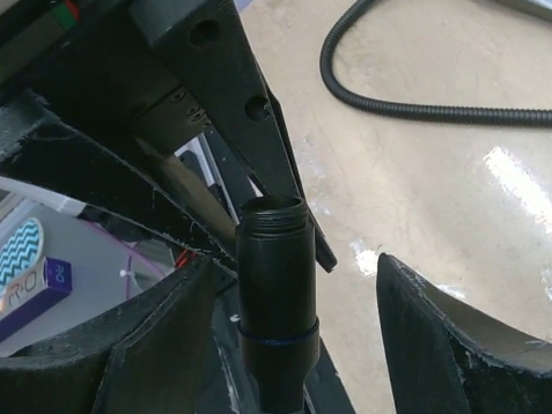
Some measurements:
What is the depth value of the point at column 497, row 22?
Answer:
~0.406m
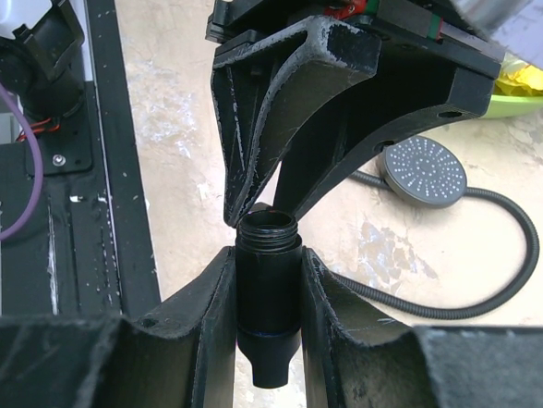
What is the depth value of the point at column 247, row 355?
Answer:
~0.130m
